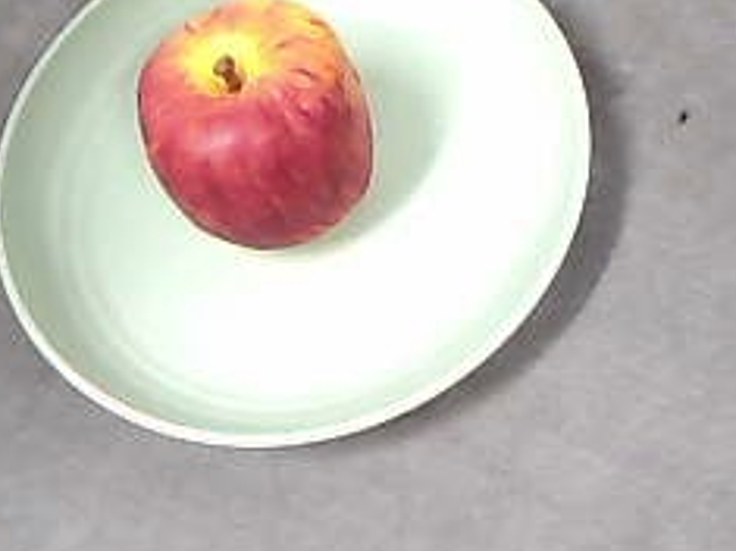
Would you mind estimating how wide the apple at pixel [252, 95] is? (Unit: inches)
approximately 2.7 in

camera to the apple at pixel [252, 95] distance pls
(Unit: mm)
approximately 414 mm

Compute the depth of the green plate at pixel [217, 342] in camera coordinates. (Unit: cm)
approximately 46.5 cm

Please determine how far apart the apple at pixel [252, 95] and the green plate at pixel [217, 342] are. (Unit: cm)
approximately 8.6 cm

